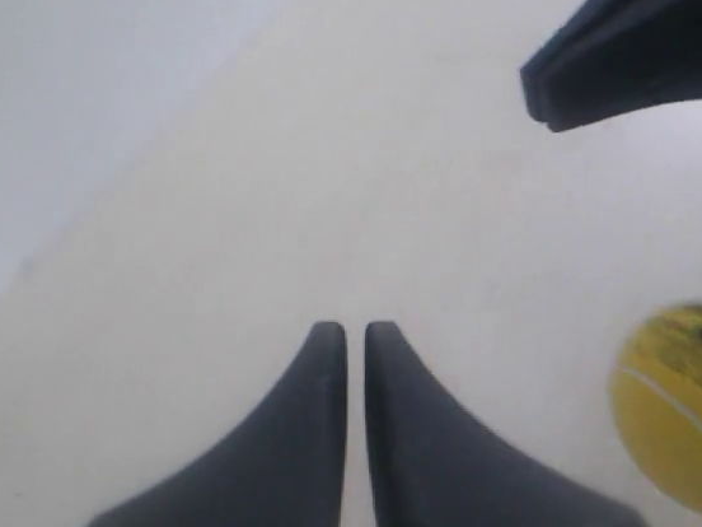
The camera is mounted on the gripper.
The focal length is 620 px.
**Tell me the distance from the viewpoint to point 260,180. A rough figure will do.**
Roughly 54 centimeters from the viewpoint.

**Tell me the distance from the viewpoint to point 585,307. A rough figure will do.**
Roughly 38 centimeters from the viewpoint.

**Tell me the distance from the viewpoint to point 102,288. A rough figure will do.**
Roughly 49 centimeters from the viewpoint.

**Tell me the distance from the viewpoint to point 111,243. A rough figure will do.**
Roughly 53 centimeters from the viewpoint.

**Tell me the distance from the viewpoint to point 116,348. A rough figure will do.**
Roughly 45 centimeters from the viewpoint.

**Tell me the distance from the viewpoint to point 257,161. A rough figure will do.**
Roughly 56 centimeters from the viewpoint.

